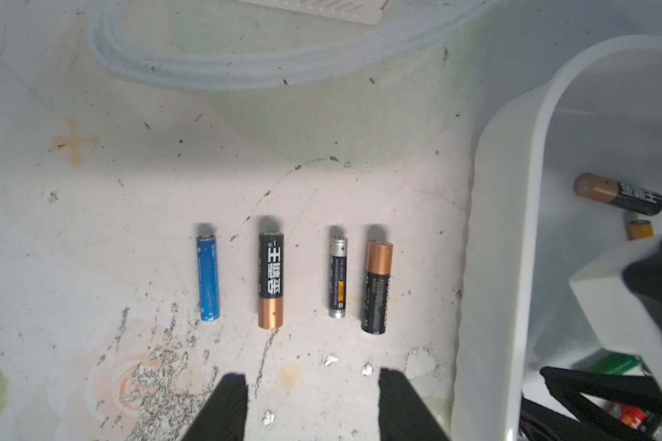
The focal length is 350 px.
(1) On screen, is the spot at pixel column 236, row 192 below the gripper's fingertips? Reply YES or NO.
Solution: NO
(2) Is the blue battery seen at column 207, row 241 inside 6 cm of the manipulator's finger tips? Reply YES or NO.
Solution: NO
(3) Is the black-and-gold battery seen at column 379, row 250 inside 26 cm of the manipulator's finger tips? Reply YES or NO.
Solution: YES
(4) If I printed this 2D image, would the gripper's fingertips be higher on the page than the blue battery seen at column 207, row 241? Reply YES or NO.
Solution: NO
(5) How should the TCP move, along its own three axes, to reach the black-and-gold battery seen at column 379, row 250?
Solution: right 3.8 cm, then down 3.4 cm, then forward 9.5 cm
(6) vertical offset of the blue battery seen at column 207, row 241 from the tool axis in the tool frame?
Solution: down 2.6 cm
